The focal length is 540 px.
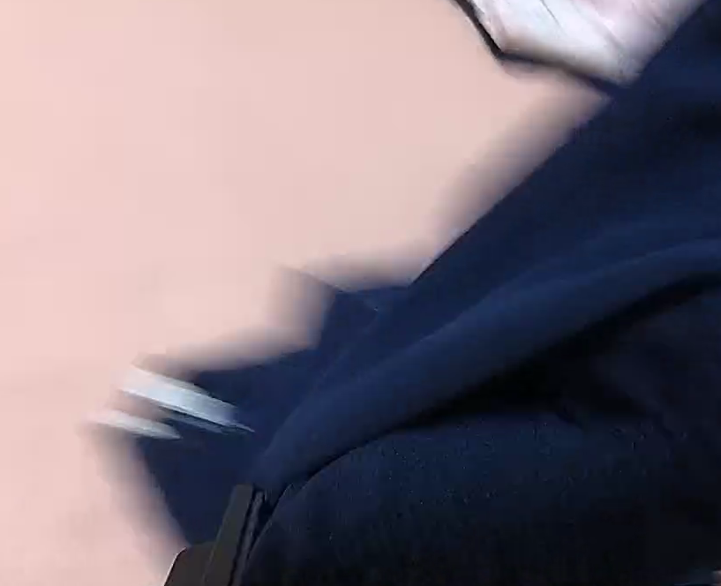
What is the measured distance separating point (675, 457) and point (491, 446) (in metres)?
0.03

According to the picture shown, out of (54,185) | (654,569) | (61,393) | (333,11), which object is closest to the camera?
(654,569)

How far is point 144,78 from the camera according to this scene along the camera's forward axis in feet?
1.02

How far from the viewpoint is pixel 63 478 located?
177mm

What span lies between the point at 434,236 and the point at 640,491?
0.678ft

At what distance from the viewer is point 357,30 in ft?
1.21

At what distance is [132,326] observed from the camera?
0.22 metres

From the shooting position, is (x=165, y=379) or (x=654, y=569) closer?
(x=654, y=569)

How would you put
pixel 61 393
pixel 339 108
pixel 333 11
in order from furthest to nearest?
pixel 333 11 > pixel 339 108 > pixel 61 393

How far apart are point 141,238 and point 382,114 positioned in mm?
159

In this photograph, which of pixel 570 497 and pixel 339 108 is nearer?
pixel 570 497

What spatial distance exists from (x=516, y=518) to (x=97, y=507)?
16.4 cm

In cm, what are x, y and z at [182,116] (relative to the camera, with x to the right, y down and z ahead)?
(-10.1, -10.5, 29.3)

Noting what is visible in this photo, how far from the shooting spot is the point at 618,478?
0.225 ft

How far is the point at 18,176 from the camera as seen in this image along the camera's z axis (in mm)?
257

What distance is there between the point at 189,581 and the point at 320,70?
1.049 ft

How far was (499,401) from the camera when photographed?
9.0 centimetres

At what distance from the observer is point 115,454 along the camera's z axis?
18.6 cm

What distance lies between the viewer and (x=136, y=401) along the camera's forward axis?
198mm

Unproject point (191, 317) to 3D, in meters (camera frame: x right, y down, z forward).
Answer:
(-0.071, 0.009, 0.223)

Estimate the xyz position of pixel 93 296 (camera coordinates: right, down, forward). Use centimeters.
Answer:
(-11.9, -0.1, 22.2)

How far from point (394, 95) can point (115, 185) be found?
176mm

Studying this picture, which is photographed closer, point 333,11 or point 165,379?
point 165,379
